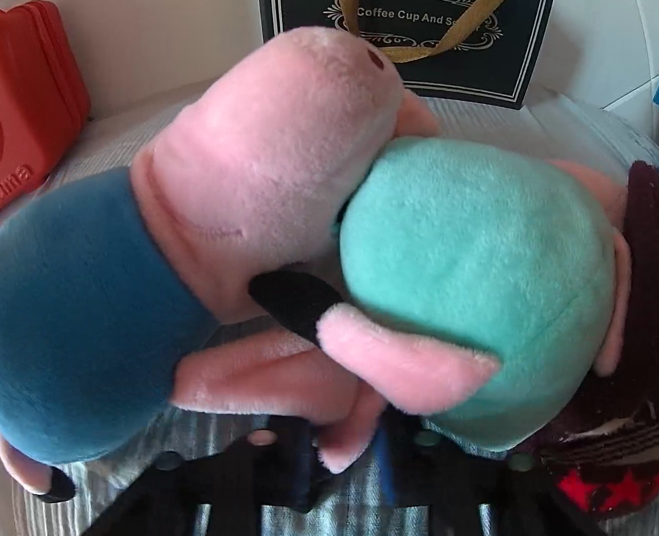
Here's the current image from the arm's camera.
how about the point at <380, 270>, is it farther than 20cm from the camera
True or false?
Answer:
False.
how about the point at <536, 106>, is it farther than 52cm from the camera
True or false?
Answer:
False.
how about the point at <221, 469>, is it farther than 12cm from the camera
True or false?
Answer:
False.
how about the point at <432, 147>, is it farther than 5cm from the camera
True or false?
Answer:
True.
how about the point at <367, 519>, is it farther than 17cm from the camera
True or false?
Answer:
False.
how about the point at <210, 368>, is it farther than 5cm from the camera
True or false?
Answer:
True.
